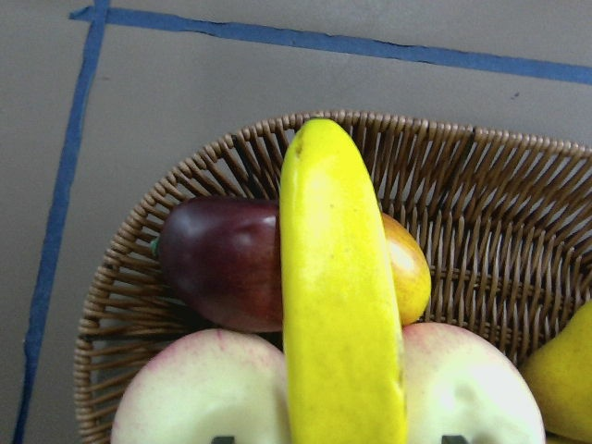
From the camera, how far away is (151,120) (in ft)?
0.79

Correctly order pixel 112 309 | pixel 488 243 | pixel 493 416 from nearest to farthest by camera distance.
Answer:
pixel 493 416
pixel 112 309
pixel 488 243

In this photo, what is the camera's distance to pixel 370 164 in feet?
0.68

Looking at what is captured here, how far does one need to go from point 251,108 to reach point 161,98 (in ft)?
0.17

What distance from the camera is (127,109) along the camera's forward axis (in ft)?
0.79

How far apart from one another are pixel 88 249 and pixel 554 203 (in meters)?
0.24

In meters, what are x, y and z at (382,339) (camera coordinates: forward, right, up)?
(0.128, 0.026, -0.035)

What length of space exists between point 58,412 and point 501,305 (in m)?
0.24

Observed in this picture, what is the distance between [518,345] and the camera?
0.22 meters

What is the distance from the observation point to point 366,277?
0.13 m

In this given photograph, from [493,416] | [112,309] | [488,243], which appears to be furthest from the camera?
[488,243]

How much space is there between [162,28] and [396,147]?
0.15m

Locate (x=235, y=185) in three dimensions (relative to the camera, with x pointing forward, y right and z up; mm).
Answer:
(209, -30, 17)

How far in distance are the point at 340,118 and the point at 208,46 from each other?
0.335ft

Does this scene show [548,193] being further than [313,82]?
No

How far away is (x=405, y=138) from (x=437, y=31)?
89 mm

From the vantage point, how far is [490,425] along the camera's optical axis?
0.15 m

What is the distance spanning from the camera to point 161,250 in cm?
18.0

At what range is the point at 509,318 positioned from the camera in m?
0.22

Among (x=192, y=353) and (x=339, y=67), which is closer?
(x=192, y=353)

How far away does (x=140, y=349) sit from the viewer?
0.21 m

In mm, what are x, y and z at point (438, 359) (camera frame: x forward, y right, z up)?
(161, 53, -52)

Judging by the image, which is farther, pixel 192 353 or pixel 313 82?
pixel 313 82
